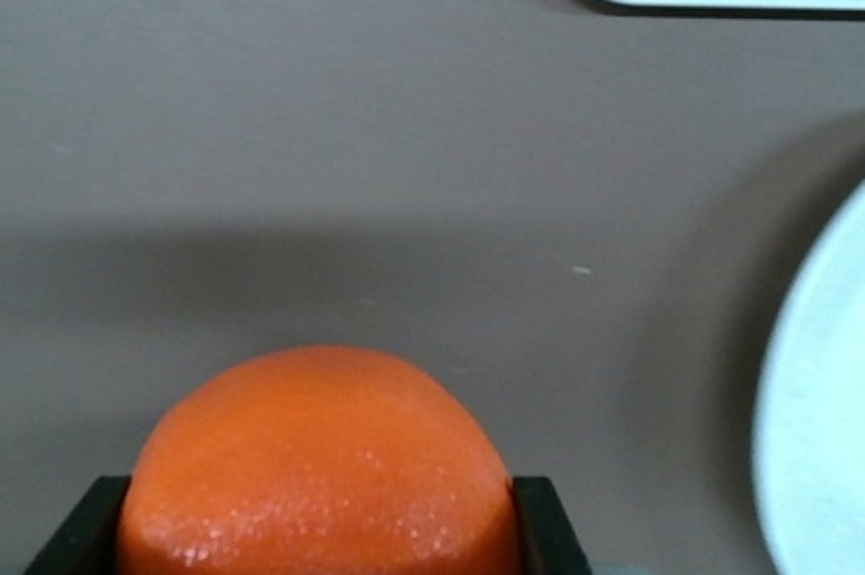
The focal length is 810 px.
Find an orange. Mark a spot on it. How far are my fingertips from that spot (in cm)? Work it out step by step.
Where the fingertips would meet: at (323, 507), depth ~ 16.4 cm
Orange: at (317, 542), depth ~ 12.7 cm
Ahead = object depth - fingertip depth = 12.7 - 16.4 = -3.7 cm
Right of the fingertips ~ 0.2 cm
Down from the fingertips ~ -0.9 cm
Total distance = sqrt(ahead**2 + right**2 + down**2) = sqrt((-3.7)**2 + 0.2**2 + (-0.9)**2) = 3.8 cm
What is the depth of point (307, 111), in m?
0.254
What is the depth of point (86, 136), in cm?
24.2
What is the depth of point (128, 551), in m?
0.135
